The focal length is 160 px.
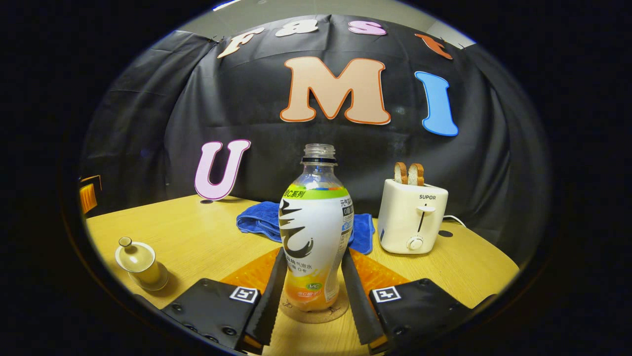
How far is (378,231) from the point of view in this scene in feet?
1.35

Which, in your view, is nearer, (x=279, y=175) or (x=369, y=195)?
(x=369, y=195)

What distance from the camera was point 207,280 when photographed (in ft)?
0.20

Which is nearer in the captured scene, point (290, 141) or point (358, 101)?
point (358, 101)

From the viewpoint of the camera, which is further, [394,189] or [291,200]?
[394,189]

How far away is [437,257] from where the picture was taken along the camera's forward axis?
244mm

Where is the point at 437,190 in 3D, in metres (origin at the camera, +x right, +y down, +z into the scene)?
(0.250, 0.020, 0.254)

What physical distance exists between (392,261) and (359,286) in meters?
0.26

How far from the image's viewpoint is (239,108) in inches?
22.84

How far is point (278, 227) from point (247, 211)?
0.12 meters

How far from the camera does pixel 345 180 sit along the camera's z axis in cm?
55.6

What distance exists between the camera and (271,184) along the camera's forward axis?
2.062 feet

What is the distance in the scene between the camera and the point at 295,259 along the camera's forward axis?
114mm

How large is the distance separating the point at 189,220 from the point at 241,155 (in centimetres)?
37.1

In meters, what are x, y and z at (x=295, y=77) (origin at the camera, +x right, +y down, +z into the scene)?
(-0.072, -0.425, 0.456)

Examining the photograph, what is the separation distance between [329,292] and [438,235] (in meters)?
0.44

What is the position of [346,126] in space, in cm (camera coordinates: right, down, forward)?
(10.6, -21.0, 49.6)

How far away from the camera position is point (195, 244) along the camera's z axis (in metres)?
0.25

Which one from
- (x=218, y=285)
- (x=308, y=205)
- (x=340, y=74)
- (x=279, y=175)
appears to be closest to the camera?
(x=218, y=285)

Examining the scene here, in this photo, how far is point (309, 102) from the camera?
480mm

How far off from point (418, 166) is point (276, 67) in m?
0.67

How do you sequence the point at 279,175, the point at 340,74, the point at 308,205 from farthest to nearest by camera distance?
the point at 279,175, the point at 340,74, the point at 308,205

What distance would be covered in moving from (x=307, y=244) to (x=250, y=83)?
0.75m
